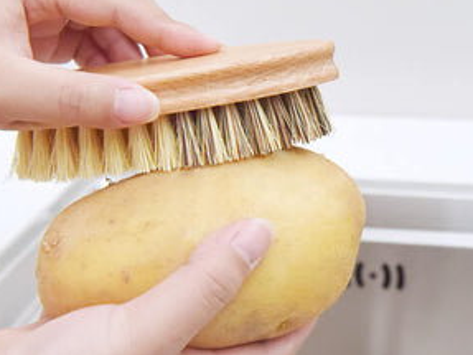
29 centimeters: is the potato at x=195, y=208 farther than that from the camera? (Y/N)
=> Y
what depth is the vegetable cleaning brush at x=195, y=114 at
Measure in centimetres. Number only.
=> 49.2
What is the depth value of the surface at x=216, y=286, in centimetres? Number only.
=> 46.4
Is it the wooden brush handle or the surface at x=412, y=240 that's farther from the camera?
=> surface at x=412, y=240
